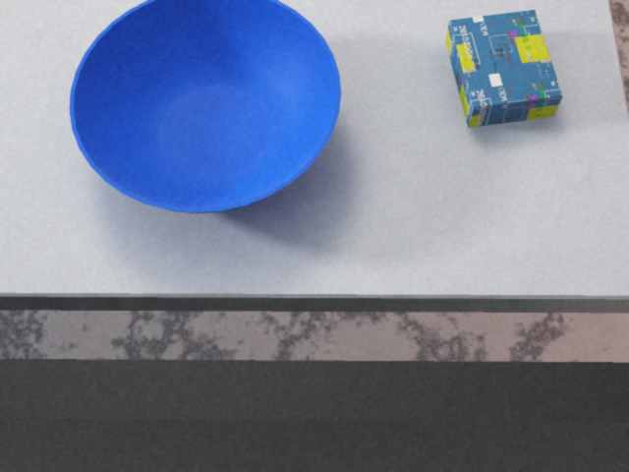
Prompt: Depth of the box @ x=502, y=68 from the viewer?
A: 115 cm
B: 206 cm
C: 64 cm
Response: C: 64 cm

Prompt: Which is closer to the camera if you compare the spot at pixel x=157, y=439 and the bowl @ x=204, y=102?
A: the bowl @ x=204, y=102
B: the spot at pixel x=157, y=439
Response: B: the spot at pixel x=157, y=439

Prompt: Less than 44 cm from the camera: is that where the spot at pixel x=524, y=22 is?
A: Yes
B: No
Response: B: No

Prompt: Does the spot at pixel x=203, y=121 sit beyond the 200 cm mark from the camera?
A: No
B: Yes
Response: A: No

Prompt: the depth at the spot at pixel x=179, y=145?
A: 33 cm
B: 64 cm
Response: B: 64 cm

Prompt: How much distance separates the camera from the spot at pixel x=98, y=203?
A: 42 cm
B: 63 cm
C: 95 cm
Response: B: 63 cm

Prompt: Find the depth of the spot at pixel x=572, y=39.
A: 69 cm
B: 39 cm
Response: A: 69 cm

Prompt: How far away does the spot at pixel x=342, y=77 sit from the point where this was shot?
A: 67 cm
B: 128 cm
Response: A: 67 cm

